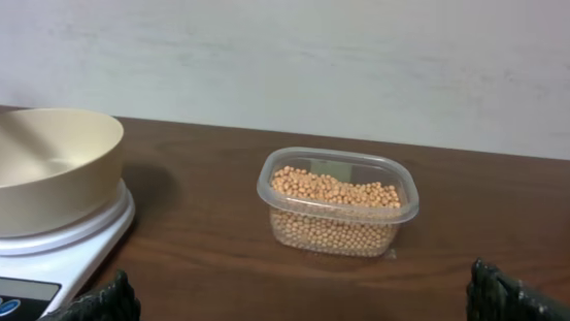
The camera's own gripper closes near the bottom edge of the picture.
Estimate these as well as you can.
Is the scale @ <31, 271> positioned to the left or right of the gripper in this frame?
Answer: Left for the scale @ <31, 271>.
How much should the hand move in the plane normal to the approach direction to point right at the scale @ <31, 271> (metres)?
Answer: It's 0.218 m to the left and 0.108 m down in the gripper's frame.
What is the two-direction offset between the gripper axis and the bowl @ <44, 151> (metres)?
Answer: The alignment correction needed for the bowl @ <44, 151> in gripper coordinates is 0.277 m to the left and 0.047 m down.
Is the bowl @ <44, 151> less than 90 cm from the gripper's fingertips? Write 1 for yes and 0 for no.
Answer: 1
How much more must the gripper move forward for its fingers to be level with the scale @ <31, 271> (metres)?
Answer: It's 0.145 m.
